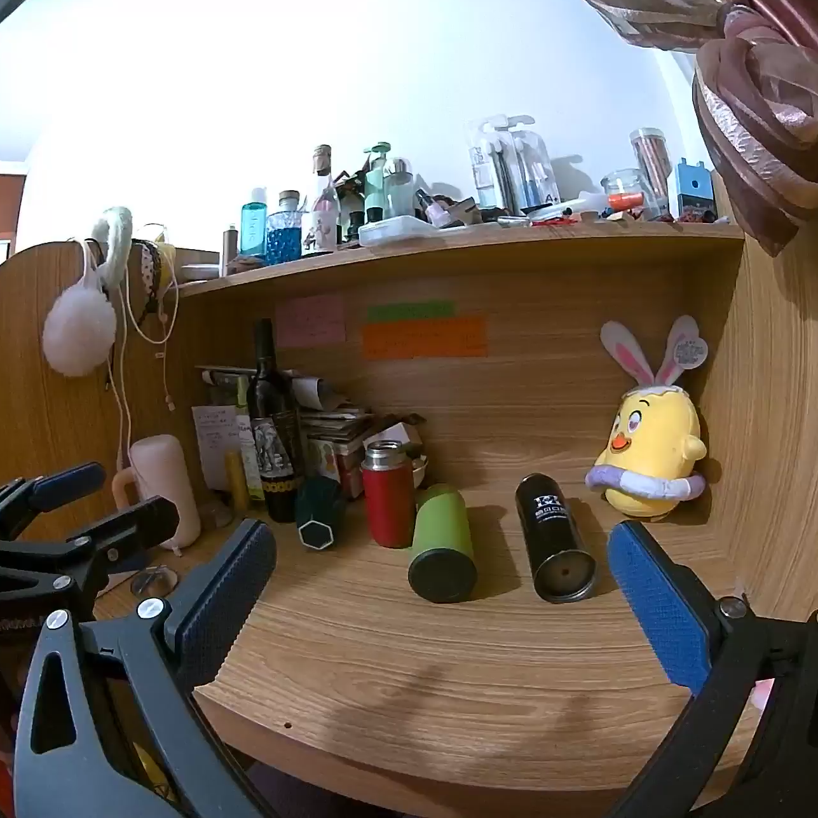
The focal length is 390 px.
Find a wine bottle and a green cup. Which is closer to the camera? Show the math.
Wine bottle: at (270, 400), depth ~ 50.3 cm
Green cup: at (443, 572), depth ~ 34.9 cm
Compare the depths: 34.9 < 50.3
Closer: green cup
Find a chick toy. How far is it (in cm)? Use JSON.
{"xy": [644, 475], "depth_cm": 41.5}
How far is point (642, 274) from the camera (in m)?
0.509
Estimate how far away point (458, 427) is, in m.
0.644
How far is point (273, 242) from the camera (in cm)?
45.0
